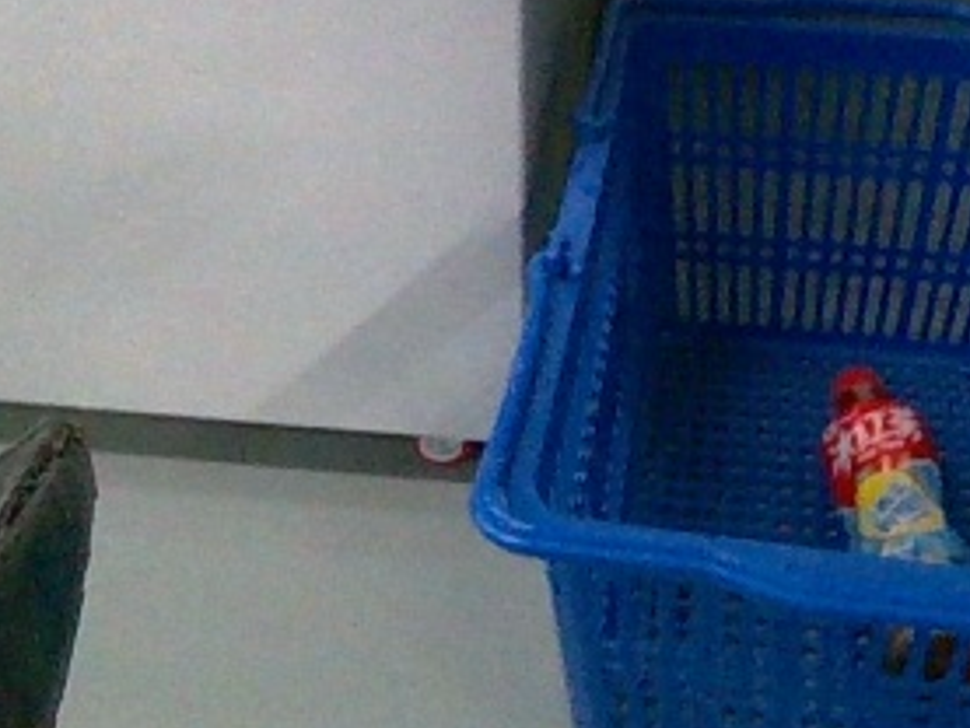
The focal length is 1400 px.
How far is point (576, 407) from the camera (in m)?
0.629
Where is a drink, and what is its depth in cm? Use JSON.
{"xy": [891, 467], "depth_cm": 77.3}
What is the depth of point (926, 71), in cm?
83.6
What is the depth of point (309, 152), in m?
0.695
